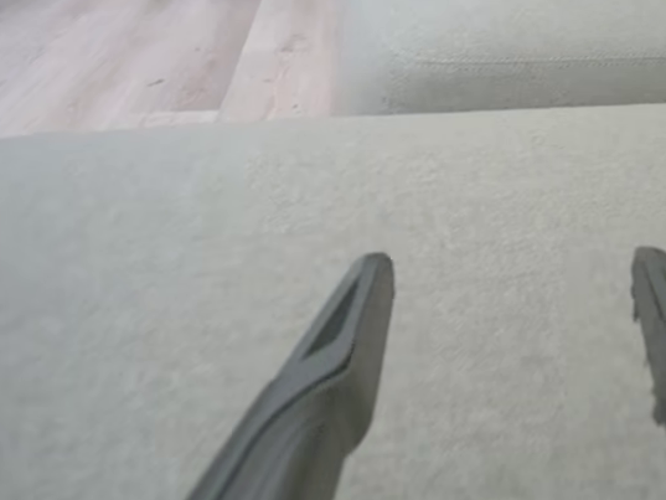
depth to the surface at (625, 319) - 21.4 centimetres
the surface at (6, 485) z-depth - 20.7 centimetres
the surface at (31, 118) ↔ the surface at (96, 482) distance - 124.9 centimetres
the surface at (67, 357) z-depth - 24.3 centimetres
depth reading for the surface at (242, 354) - 23.1 centimetres
depth of the surface at (528, 21) - 59.1 centimetres
